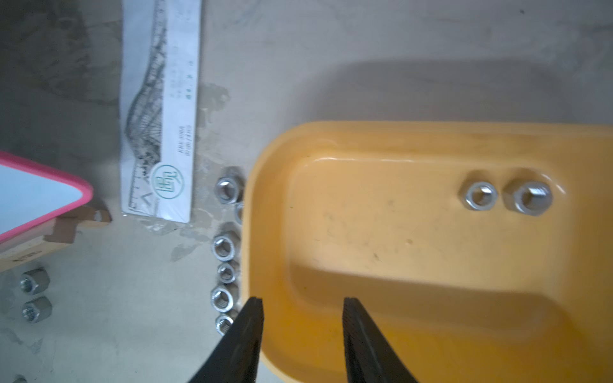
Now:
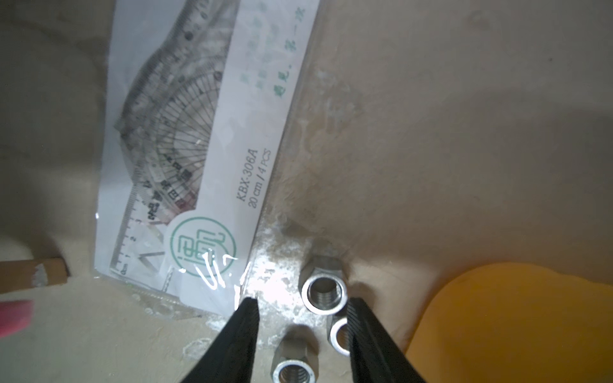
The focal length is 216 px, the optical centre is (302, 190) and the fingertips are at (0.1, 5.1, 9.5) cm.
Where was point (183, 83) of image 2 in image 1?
[149, 105]
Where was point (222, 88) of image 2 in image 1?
[164, 102]
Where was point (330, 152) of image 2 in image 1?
[220, 120]
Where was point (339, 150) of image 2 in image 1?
[224, 118]
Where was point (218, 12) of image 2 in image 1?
[159, 71]
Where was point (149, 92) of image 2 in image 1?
[136, 112]
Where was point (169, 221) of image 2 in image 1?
[150, 171]
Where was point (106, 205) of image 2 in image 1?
[124, 173]
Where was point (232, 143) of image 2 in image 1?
[171, 125]
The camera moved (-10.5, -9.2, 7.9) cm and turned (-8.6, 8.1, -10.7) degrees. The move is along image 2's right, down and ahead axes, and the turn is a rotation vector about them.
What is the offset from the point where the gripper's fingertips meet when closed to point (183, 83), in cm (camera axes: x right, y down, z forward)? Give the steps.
Match in image 1: (149, 105)
Lens distortion: small
With the camera's turn undone = (149, 105) rotated by (8.6, -8.1, 10.7) degrees = (107, 14)
Disparity in x = 107 - 183 = -76 px
Pixels from centre = 107 - 302 = -195 px
Depth = (focal length * move right - pixels from centre * move ahead) / disparity = (216 * (-10.5) - (-195) * 7.9) / (-76) = (-2268 - (-1540.5)) / (-76) = -727.5 / (-76) = 9.6 cm
Right of the camera ≈ -5.3 cm
Down from the camera ≈ -4.4 cm
Offset = (right, down, depth) - fingertips = (-5.3, -4.4, 9.6) - (0.1, 5.1, 9.5) = (-5.4, -9.5, 0.1) cm
Between the fingers? no
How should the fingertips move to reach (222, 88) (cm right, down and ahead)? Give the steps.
Match in image 1: (164, 102)
Lens distortion: small
With the camera's turn undone = (164, 102) rotated by (8.6, -8.1, 10.7) degrees = (127, 15)
Disparity in x = 127 - 222 = -95 px
Pixels from centre = 127 - 302 = -175 px
Depth = (focal length * move right - pixels from centre * move ahead) / disparity = (216 * (-10.5) - (-175) * 7.9) / (-95) = (-2268 - (-1382.5)) / (-95) = -885.5 / (-95) = 9.3 cm
Right of the camera ≈ -3.5 cm
Down from the camera ≈ -4.1 cm
Offset = (right, down, depth) - fingertips = (-3.5, -4.1, 9.3) - (0.1, 5.1, 9.5) = (-3.6, -9.2, -0.2) cm
Between the fingers? no
